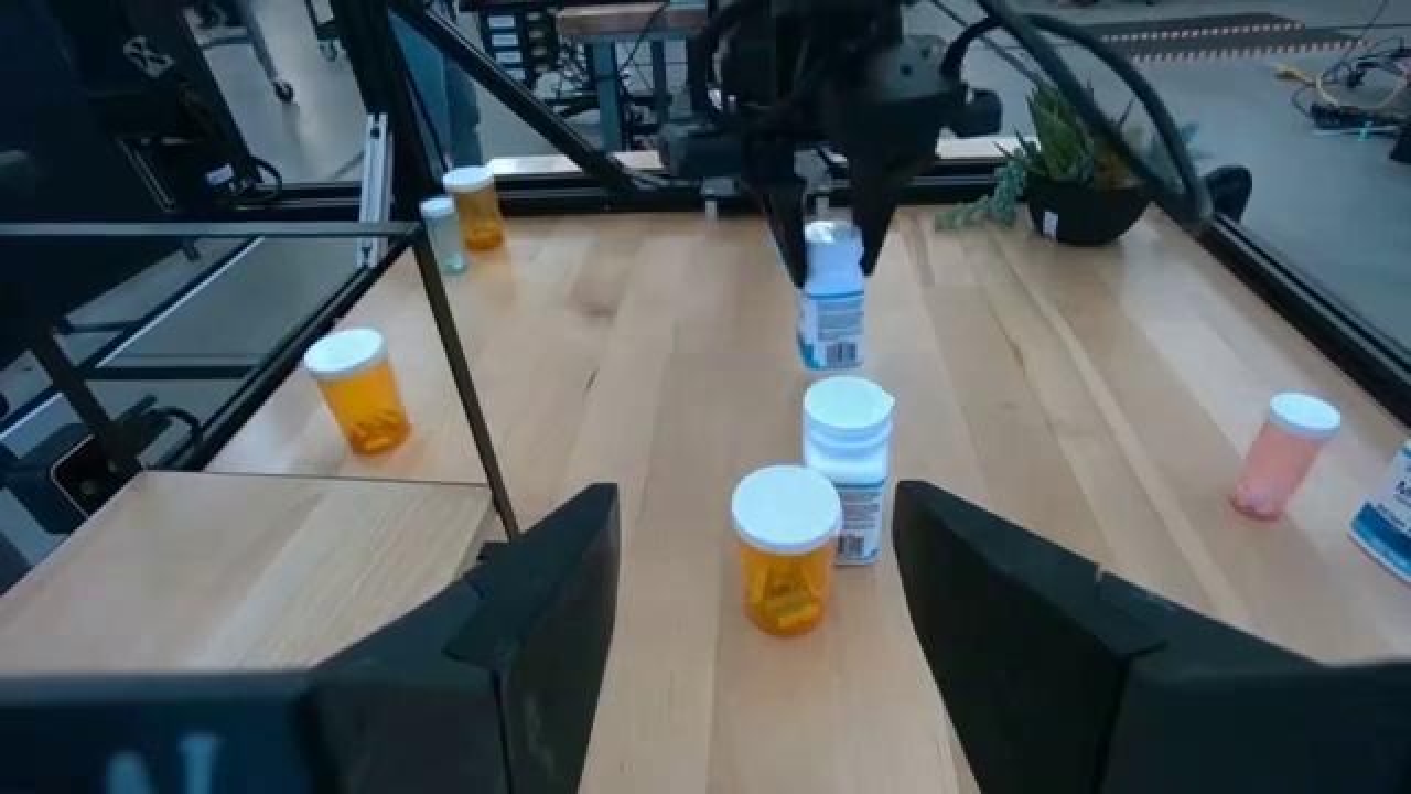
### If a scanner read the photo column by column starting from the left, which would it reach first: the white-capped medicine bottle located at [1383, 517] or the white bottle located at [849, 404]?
The white bottle.

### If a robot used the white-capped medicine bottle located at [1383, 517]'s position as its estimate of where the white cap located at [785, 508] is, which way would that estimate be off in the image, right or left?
Right.

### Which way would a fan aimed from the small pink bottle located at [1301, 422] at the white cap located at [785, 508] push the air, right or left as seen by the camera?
Left.

